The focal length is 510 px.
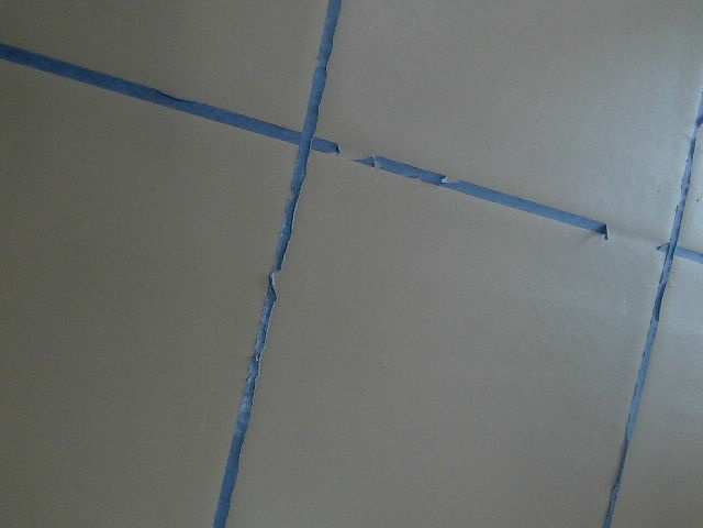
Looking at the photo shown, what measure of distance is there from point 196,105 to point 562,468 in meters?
0.467

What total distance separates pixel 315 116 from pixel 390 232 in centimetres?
11.0

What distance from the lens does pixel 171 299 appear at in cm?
37.2

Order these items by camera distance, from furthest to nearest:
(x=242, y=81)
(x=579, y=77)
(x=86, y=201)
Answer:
(x=579, y=77), (x=242, y=81), (x=86, y=201)

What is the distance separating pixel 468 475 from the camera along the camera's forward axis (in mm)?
467

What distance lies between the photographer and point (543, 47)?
45.6cm

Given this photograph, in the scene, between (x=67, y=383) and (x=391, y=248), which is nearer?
(x=67, y=383)

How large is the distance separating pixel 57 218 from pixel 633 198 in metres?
0.503

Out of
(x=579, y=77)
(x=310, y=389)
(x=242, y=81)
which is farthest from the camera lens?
(x=579, y=77)

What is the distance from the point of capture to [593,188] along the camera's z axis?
1.594ft

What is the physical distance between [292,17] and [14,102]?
20.0cm

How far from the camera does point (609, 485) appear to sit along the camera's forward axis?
523 millimetres

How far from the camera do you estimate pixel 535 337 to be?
478 millimetres

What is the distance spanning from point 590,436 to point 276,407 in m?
0.321

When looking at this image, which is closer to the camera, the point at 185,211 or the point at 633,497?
the point at 185,211

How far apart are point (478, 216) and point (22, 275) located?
1.155ft

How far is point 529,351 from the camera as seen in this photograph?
1.567 ft

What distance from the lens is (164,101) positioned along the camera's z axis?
0.360 m

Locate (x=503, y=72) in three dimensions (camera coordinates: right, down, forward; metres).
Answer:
(0.132, -0.170, 0.445)

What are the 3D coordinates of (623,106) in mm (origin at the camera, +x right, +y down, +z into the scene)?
(261, -154, 490)

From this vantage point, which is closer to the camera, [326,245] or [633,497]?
[326,245]

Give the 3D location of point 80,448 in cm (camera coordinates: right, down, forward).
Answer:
(-19.2, 12.8, 36.0)

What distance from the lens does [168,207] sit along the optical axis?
1.203 ft
